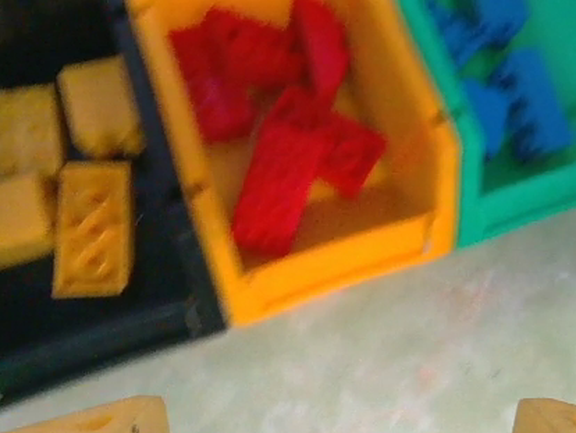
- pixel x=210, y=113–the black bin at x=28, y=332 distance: 144 mm
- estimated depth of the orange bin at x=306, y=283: 265 mm
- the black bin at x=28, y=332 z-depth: 283 mm
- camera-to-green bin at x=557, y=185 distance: 284 mm
